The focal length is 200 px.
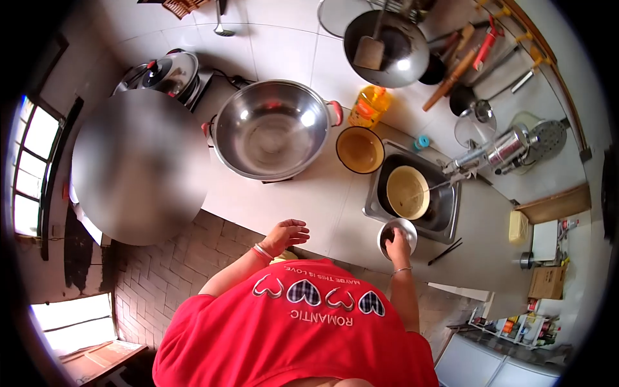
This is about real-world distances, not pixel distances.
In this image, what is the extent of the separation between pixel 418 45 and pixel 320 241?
2.158 feet

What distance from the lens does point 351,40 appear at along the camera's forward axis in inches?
14.11

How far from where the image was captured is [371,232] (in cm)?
68.7

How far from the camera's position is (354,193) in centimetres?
71.3

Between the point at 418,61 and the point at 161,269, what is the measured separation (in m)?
1.971

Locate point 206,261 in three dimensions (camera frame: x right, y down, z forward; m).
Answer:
(-0.819, 0.500, 1.267)

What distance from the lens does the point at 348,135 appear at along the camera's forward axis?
70.8 centimetres

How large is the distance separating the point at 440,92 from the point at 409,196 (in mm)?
499

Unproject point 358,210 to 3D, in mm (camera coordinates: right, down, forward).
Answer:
(154, 58, 706)

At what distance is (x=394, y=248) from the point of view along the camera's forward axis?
1.857ft

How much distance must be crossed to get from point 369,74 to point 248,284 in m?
0.508

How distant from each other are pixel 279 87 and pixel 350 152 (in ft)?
1.150

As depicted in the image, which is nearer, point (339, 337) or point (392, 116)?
point (339, 337)

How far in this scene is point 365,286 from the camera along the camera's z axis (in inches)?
11.66

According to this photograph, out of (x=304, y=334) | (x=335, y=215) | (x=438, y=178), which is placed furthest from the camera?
(x=438, y=178)

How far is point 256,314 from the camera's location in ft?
0.684

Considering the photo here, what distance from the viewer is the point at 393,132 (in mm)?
791

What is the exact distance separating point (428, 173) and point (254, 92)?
2.491 feet

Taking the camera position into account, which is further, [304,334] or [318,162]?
[318,162]

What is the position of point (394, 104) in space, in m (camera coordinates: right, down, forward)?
(0.308, -0.351, 0.672)

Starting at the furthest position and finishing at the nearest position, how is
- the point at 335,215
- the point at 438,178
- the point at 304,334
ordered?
the point at 438,178 → the point at 335,215 → the point at 304,334

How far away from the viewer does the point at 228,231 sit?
1.314 meters
